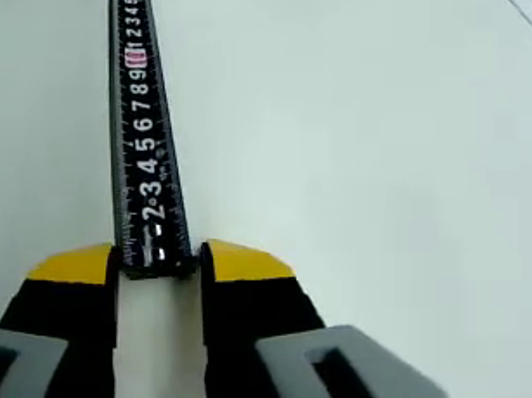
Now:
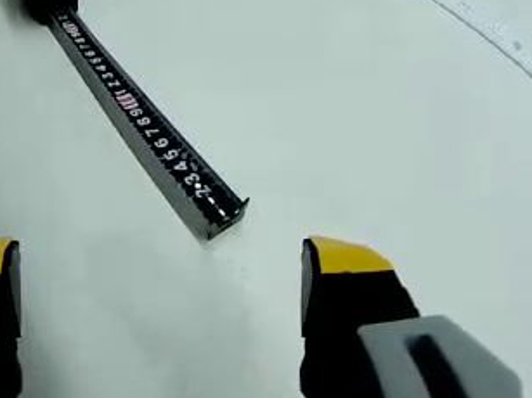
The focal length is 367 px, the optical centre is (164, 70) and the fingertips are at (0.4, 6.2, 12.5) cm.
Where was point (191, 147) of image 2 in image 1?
[172, 145]
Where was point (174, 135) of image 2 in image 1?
[162, 120]
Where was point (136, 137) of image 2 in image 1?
[118, 107]
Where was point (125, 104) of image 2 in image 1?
[131, 61]
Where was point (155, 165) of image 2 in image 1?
[118, 150]
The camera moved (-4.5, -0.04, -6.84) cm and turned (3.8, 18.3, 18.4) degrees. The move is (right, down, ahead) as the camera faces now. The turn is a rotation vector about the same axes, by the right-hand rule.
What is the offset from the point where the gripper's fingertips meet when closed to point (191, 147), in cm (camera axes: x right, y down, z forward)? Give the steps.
Same point in image 1: (172, 145)
Lens distortion: small
With the camera's turn undone = (172, 145) rotated by (-3.8, -18.3, -18.4) degrees = (82, 186)
Parallax in x = 82 − 191 = -109 px
Pixels from centre = 82 − 164 = -82 px
Depth = (focal length × move right − pixels from centre × move ahead) ÷ parallax = (367 × (-4.5) − (-82) × (-6.84)) ÷ (-109) = (-1651.5 − 560.88) ÷ (-109) = -2212.38 ÷ (-109) = 20.3 cm
Right of the camera = (x − centre x) × depth ÷ focal length = (191 − 164) × 20.3 ÷ 367 = 1.5 cm
Down from the camera = (y − centre y) × depth ÷ focal length = (147 − 70) × 20.3 ÷ 367 = 4.3 cm
From the fingertips = (right, down, depth) − fingertips = (1.5, 4.3, 20.3) − (0.4, 6.2, 12.5) = (1.1, -1.9, 7.8) cm
Would the fingertips close on that exact spot? no
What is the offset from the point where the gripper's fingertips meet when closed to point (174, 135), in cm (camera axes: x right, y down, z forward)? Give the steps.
Same point in image 1: (162, 120)
Lens distortion: small
With the camera's turn undone = (162, 120) rotated by (-3.8, -18.3, -18.4) degrees = (63, 165)
Parallax in x = 63 − 174 = -111 px
Pixels from centre = 63 − 164 = -101 px
Depth = (focal length × move right − pixels from centre × move ahead) ÷ parallax = (367 × (-4.5) − (-101) × (-6.84)) ÷ (-111) = (-1651.5 − 690.84) ÷ (-111) = -2342.34 ÷ (-111) = 21.1 cm
Right of the camera = (x − centre x) × depth ÷ focal length = (174 − 164) × 21.1 ÷ 367 = 0.6 cm
Down from the camera = (y − centre y) × depth ÷ focal length = (135 − 70) × 21.1 ÷ 367 = 3.7 cm
From the fingertips = (right, down, depth) − fingertips = (0.6, 3.7, 21.1) − (0.4, 6.2, 12.5) = (0.2, -2.5, 8.6) cm
Would the fingertips close on that exact spot? no
